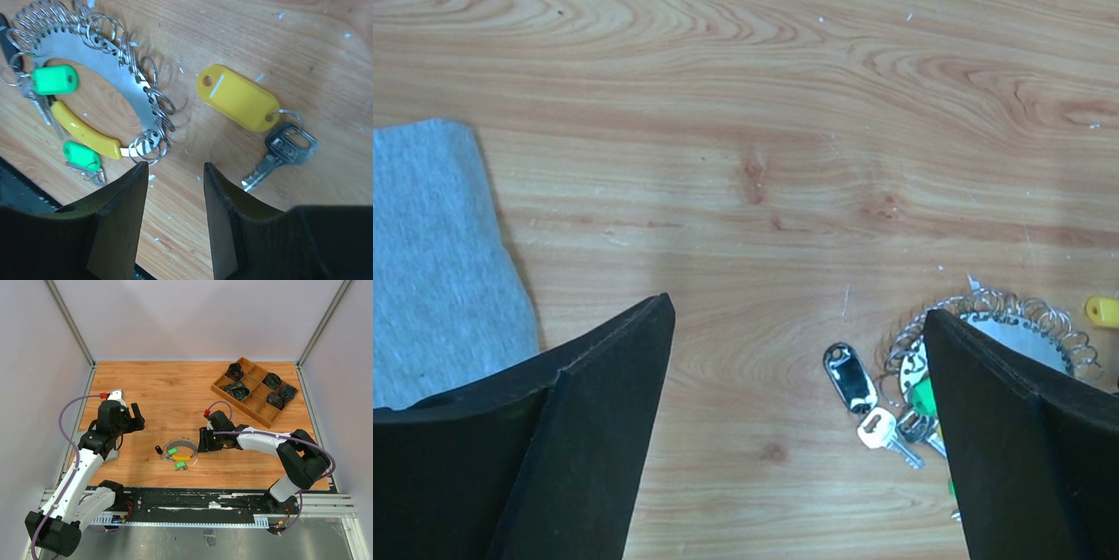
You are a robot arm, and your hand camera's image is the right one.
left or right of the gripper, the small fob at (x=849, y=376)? right
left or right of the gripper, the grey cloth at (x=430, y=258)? left
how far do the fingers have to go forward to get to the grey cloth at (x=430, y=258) 0.073 meters
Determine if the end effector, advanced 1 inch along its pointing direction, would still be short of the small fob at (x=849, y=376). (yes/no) yes
